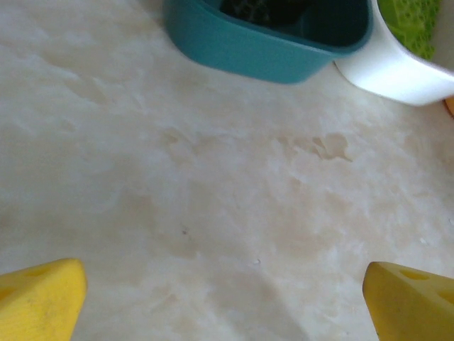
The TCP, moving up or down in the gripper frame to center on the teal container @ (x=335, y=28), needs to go 8 cm up.
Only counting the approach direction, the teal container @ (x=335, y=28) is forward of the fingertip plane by 20 cm.
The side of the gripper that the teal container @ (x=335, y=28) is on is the right.
